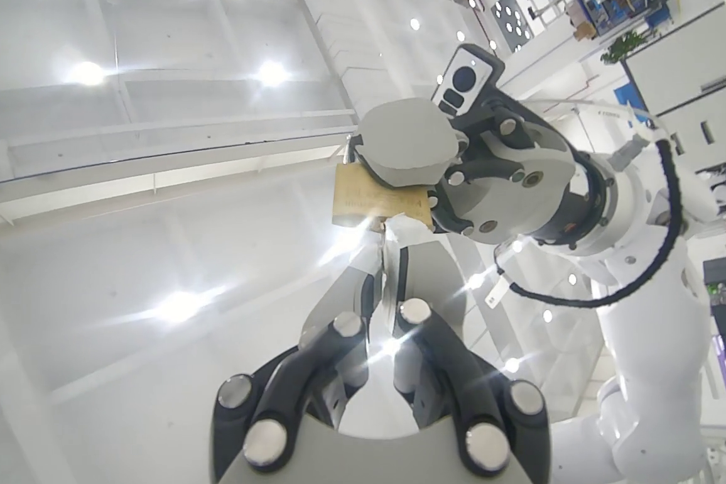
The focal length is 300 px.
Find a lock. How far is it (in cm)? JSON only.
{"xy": [364, 198], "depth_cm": 17.0}
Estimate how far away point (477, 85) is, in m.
0.198
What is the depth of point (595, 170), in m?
0.252
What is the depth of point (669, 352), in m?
0.263
